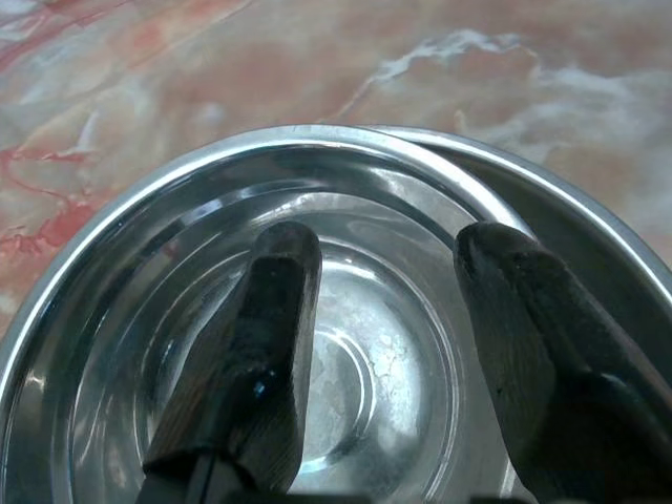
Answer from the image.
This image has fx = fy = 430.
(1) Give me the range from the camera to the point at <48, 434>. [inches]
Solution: 4.6 in, roughly.
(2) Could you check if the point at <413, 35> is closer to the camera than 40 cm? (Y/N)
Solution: Y
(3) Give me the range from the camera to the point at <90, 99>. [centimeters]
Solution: Around 25.8 cm.
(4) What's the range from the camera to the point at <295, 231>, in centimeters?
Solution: Estimated at 9.1 cm.
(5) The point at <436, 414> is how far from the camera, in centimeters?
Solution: It's about 12.3 cm away.
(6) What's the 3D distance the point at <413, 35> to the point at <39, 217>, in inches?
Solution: Roughly 8.5 in in a straight line.
